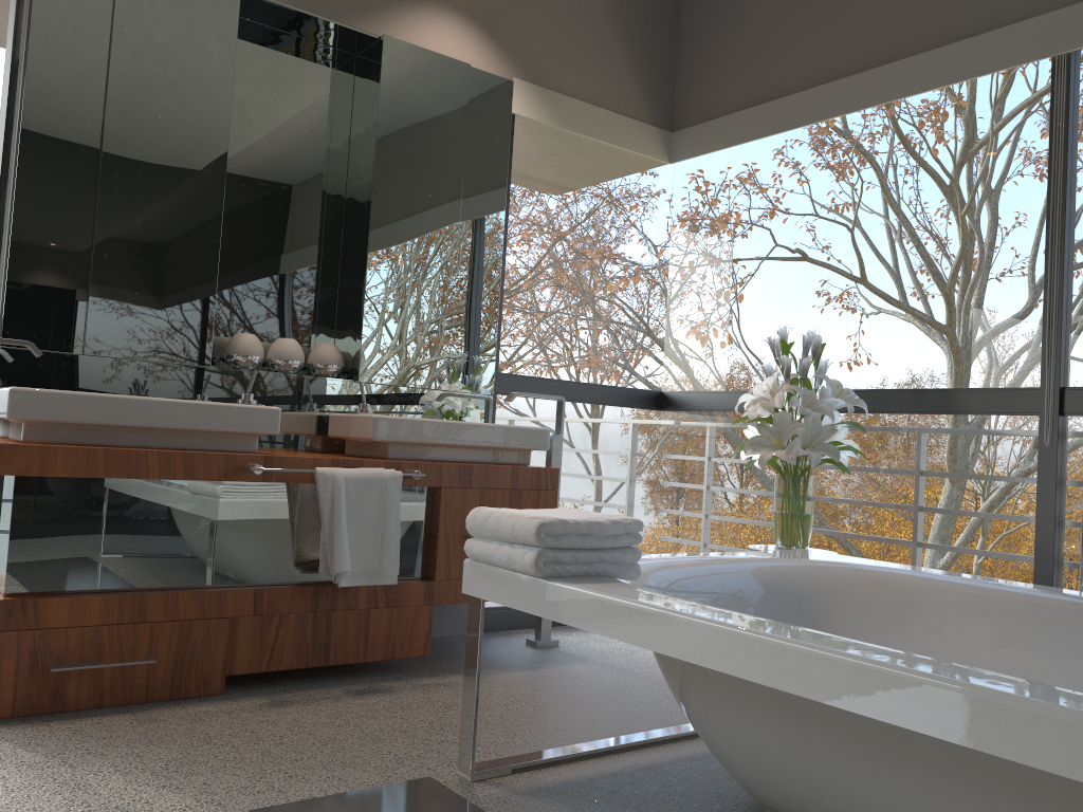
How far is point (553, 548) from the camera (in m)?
2.134
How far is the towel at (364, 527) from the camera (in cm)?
291.6
